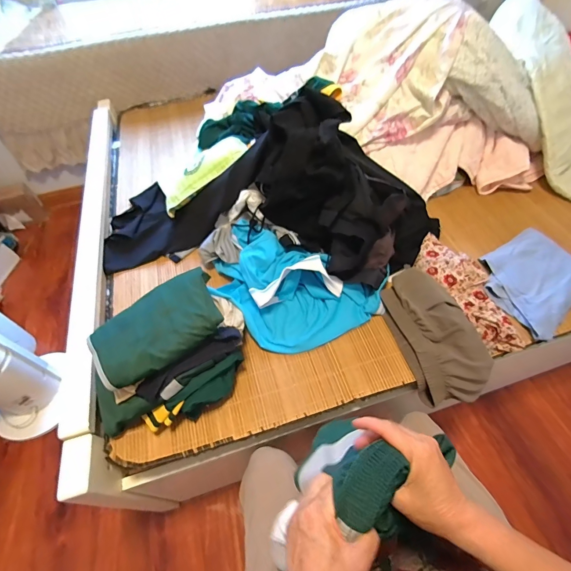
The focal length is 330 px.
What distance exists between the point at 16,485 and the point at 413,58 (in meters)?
1.652

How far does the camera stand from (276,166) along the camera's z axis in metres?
0.733

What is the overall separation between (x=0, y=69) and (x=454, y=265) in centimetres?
162.2

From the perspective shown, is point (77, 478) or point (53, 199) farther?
point (53, 199)

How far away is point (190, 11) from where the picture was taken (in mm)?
1398

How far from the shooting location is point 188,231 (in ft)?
3.065

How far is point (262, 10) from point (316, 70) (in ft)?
2.222

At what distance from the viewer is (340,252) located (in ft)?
2.521

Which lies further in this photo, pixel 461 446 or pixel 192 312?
pixel 461 446

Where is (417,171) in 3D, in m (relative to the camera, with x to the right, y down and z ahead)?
(0.387, -0.330, 0.944)

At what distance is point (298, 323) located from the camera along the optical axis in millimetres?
787

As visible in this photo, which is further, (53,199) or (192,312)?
(53,199)

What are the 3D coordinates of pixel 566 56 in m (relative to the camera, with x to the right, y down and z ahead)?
(0.814, -0.662, 0.921)

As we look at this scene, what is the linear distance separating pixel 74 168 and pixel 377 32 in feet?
4.502

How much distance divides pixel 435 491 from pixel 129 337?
0.538 metres

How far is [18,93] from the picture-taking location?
1.269m

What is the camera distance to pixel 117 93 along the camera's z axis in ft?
4.532

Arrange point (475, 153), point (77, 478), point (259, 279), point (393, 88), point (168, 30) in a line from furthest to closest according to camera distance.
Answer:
point (168, 30) → point (475, 153) → point (393, 88) → point (259, 279) → point (77, 478)

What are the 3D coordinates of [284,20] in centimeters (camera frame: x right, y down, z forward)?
(0.1, -107.9, 135.3)

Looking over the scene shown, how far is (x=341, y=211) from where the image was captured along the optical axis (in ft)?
2.504

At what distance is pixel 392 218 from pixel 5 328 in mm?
1229

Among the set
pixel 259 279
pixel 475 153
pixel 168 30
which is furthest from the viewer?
pixel 168 30

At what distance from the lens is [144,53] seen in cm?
129.2
